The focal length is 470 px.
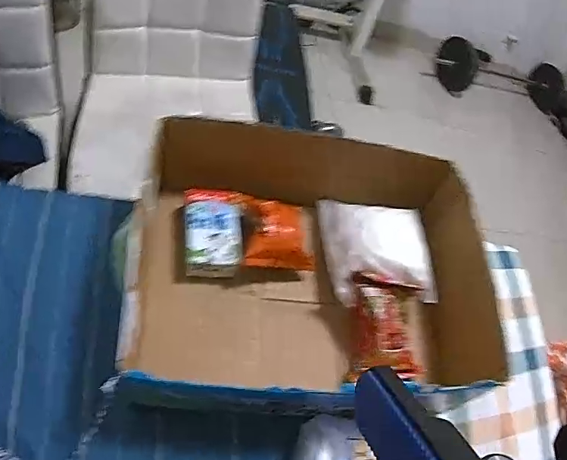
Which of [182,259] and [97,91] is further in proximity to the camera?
[97,91]

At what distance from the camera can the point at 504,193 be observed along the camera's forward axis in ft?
6.427

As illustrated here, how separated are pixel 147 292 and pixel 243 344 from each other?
106 millimetres

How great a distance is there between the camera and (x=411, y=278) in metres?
0.472

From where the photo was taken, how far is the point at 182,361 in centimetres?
40.8

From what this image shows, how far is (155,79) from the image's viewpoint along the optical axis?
1.062 m

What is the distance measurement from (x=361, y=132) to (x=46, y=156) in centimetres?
130.3

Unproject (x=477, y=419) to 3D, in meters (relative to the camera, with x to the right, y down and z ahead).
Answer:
(0.233, 0.208, 0.468)

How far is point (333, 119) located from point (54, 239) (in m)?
1.539

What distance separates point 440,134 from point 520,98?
1.052 m

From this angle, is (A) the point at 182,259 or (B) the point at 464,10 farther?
(B) the point at 464,10

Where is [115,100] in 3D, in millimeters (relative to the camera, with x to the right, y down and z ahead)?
(-375, -302, 987)

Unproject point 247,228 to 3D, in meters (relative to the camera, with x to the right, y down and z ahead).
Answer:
(-0.036, -0.001, 0.471)

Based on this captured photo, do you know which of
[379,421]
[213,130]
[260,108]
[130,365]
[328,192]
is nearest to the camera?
[379,421]

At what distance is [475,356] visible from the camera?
1.405 feet

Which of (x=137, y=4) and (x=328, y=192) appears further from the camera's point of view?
(x=137, y=4)

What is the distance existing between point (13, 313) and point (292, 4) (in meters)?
2.014

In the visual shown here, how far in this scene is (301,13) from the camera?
204.4 centimetres

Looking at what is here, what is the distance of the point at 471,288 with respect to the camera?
456 mm

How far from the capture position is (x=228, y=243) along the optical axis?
0.452 m

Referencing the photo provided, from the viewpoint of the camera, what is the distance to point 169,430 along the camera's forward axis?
1.228 feet

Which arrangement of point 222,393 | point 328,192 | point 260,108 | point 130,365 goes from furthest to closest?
1. point 260,108
2. point 328,192
3. point 130,365
4. point 222,393

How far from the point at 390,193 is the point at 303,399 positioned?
0.280 metres
